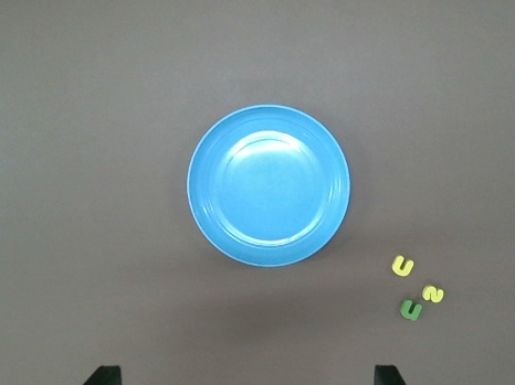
The distance from the camera to the blue plate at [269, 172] is 538 mm.
As shown by the wrist cam, the gripper reaches the blue plate in aim by moving up.
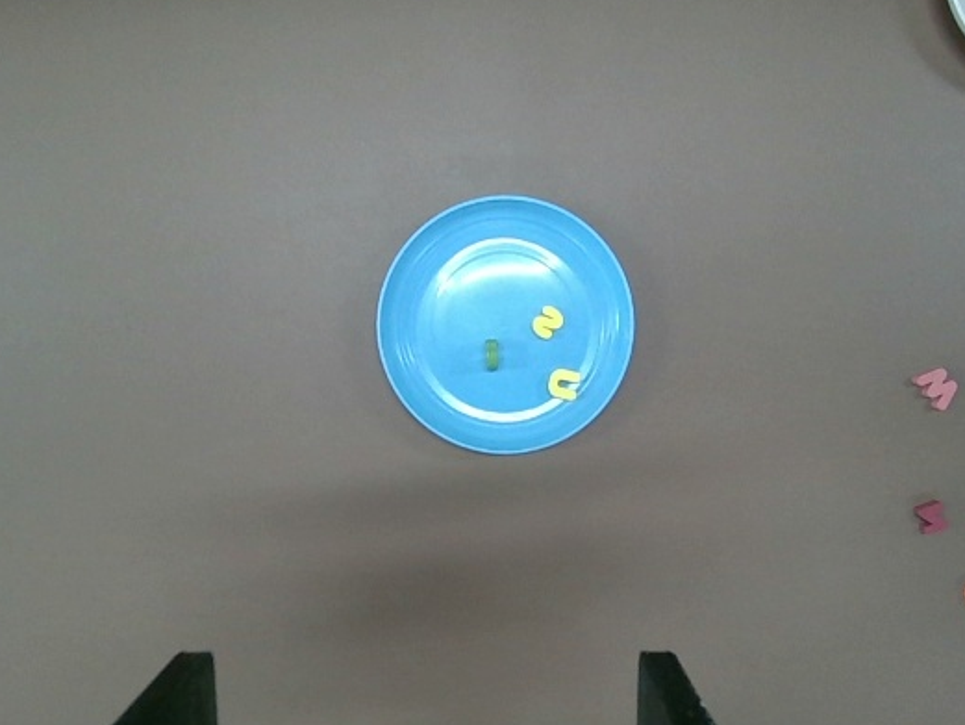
The distance from the camera to the blue plate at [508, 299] is 570 mm.
As shown by the wrist cam, the gripper reaches the blue plate in aim by moving up.
